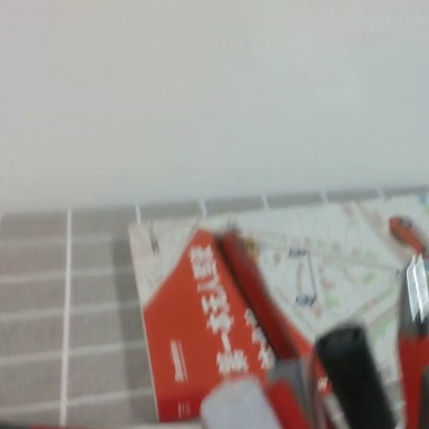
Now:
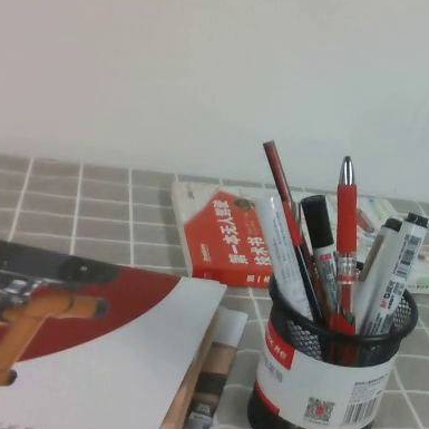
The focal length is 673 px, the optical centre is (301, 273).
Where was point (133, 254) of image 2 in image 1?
[66, 378]
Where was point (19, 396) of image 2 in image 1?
out of view
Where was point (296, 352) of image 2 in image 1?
out of view
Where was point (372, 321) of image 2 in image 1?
out of view
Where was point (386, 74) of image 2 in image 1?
[418, 9]
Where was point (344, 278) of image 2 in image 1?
out of view
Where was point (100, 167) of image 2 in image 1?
[27, 217]
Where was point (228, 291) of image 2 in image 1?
hidden
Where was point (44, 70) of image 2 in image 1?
out of view
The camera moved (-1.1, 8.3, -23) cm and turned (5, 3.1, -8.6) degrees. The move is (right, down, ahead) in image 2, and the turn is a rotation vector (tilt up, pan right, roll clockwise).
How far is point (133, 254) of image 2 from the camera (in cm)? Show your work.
Match in image 1: (66, 378)
Lens distortion: small
Without the rotation = (66, 378) rotated by (-5, -3.1, 8.6) degrees = (2, 401)
Shift in y = 401 - 254 = 147 px
Pixels from centre = 401 - 273 = 128 px
Depth = (focal length * move down - pixels from centre * move ahead) / shift = (673 * 8.3 - 128 * (-23)) / 147 = (5585.9 - (-2944)) / 147 = 8529.9 / 147 = 58.0 cm
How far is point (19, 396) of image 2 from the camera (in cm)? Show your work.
Match in image 1: out of view, so can't triangulate
Estimated depth ~ 39.3 cm
